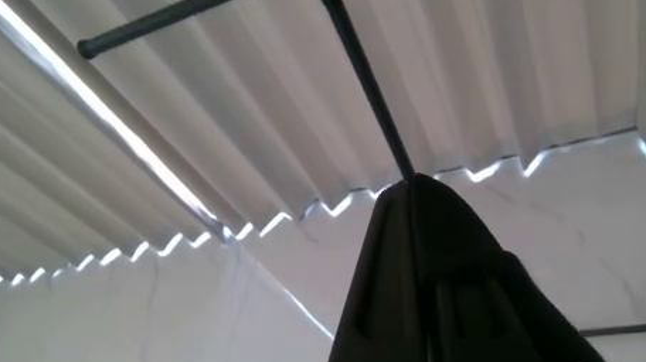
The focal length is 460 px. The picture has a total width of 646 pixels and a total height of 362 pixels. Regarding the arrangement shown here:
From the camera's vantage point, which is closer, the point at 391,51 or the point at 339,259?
the point at 391,51

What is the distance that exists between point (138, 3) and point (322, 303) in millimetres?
1049

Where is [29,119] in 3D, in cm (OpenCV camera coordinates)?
(-97.0, -20.0, 164.4)

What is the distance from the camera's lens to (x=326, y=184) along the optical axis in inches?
68.46

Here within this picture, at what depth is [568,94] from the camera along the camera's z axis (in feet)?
4.45

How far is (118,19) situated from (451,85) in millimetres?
939

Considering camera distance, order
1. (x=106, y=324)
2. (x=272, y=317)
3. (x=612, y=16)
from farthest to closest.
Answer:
(x=106, y=324) > (x=272, y=317) > (x=612, y=16)

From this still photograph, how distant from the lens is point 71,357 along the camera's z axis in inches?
77.30

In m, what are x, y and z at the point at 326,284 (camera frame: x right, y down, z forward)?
(0.013, 0.373, 1.627)

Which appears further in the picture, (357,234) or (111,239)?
(111,239)

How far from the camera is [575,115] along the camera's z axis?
1413mm

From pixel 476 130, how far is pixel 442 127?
11.3 centimetres

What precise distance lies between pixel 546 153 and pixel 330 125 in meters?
0.75

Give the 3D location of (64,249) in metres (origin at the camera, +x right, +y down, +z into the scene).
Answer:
(-1.214, 0.331, 2.283)

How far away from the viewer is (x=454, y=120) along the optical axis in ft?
4.84

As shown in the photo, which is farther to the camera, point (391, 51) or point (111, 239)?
point (111, 239)

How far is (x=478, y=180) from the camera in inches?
63.75

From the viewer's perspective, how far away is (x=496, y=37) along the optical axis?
1.23 metres

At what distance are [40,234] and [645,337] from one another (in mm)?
2372

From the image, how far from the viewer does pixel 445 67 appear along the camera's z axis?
4.356ft

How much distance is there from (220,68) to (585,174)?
1.20 metres

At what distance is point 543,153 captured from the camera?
1547 mm

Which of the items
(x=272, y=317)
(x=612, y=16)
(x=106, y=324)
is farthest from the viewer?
(x=106, y=324)
